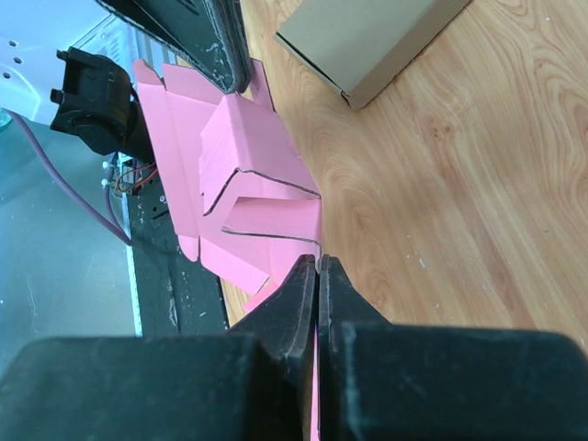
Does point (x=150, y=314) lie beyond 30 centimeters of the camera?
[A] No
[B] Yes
B
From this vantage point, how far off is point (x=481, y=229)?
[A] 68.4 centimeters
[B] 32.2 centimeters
B
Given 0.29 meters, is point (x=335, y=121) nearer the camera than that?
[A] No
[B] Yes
A
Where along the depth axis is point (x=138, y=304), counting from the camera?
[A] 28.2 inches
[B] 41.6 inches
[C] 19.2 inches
C
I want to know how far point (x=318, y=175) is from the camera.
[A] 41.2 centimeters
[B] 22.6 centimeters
A
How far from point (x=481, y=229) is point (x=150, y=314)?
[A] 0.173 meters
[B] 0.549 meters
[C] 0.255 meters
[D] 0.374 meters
D
